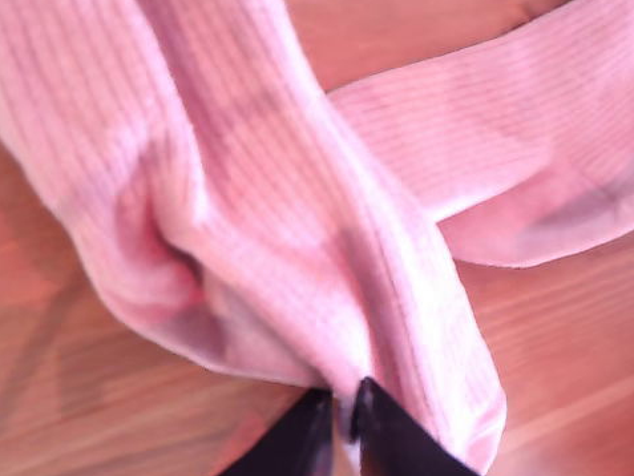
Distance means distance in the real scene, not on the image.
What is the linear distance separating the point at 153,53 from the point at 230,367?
6.6cm

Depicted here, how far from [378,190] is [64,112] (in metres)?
0.063

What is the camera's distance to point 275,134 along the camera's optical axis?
12.2 centimetres

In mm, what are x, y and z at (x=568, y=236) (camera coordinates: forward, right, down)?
(173, 72, -1)

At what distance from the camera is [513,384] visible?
0.607 feet

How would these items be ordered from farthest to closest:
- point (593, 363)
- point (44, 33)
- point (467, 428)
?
point (593, 363) → point (467, 428) → point (44, 33)

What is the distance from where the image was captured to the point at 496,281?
17.7 centimetres

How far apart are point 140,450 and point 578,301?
0.138 meters

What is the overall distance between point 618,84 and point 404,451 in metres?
0.132

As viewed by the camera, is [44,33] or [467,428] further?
[467,428]

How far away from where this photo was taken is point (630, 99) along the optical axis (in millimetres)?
176

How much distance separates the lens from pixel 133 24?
0.355ft

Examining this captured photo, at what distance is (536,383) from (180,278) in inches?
4.87

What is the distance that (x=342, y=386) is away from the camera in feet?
0.398

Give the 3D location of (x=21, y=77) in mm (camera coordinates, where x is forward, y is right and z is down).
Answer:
(104, -50, -27)

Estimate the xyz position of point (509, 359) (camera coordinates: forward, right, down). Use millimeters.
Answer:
(183, 59, 37)

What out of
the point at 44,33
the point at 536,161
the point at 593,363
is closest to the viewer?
the point at 44,33

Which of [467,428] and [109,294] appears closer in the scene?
[109,294]

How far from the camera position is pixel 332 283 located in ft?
0.407

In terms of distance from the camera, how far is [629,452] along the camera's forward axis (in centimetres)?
20.9

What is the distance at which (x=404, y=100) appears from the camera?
0.153 m

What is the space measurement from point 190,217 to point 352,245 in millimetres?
34

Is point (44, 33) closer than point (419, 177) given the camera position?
Yes
